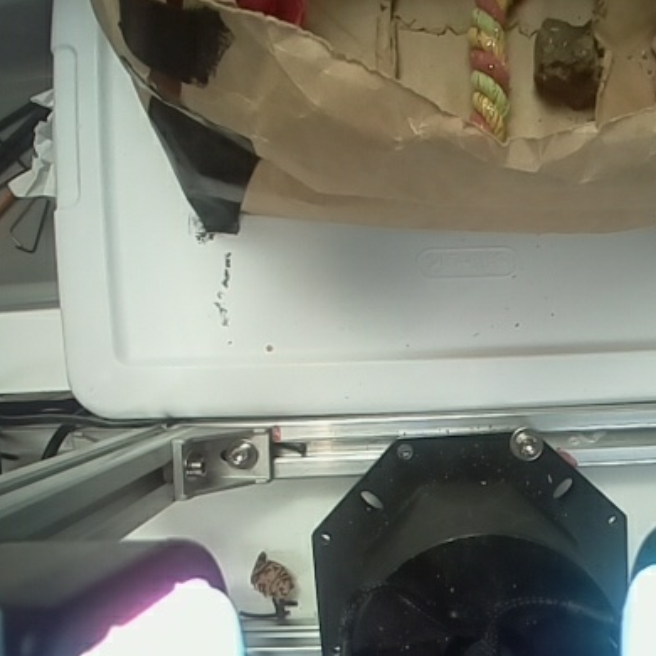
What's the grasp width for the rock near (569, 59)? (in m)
0.03m.
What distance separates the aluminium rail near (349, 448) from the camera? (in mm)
300mm.
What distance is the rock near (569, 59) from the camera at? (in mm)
261mm.
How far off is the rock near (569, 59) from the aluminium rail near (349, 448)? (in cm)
22cm.
